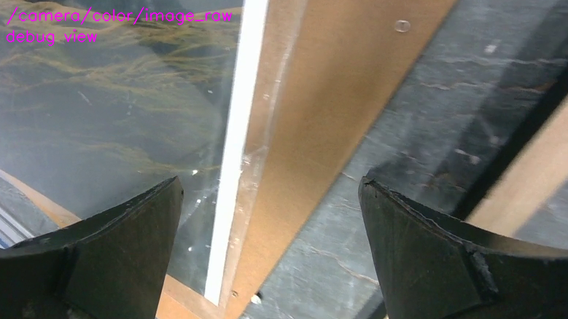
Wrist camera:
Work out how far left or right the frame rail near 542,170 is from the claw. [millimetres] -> Right: 104 millimetres
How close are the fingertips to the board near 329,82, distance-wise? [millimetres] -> 54 millimetres
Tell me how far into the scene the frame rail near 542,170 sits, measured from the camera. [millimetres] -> 119 millimetres
